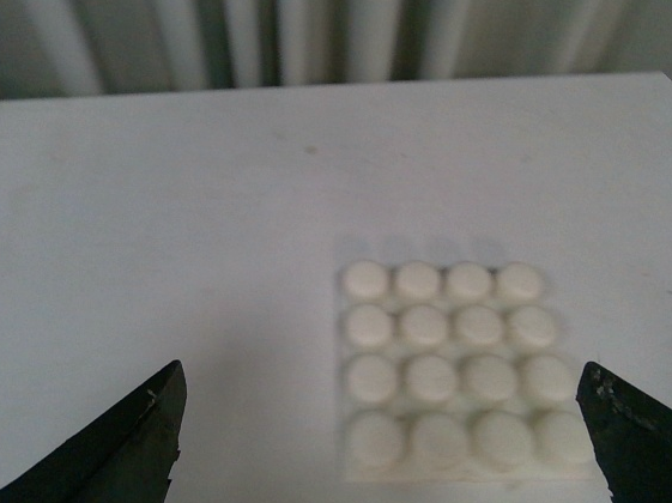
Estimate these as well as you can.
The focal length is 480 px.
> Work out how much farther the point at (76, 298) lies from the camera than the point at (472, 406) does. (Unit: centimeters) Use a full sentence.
Measured from the camera, the point at (76, 298) sits behind the point at (472, 406) by 3.9cm.
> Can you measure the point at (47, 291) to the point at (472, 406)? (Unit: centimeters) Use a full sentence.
A straight line from the point at (47, 291) to the point at (472, 406) would be 26.6cm long.
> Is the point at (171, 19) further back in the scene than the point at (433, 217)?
Yes.
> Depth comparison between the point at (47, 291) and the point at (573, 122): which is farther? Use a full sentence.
Of the point at (47, 291) and the point at (573, 122), the more distant from the viewpoint is the point at (573, 122).
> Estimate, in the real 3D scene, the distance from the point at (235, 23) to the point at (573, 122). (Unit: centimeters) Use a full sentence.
In the real scene, the point at (235, 23) and the point at (573, 122) are separated by 31.7cm, point to point.
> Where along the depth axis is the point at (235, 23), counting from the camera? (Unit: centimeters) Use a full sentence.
The point at (235, 23) has a depth from the camera of 43.1cm.
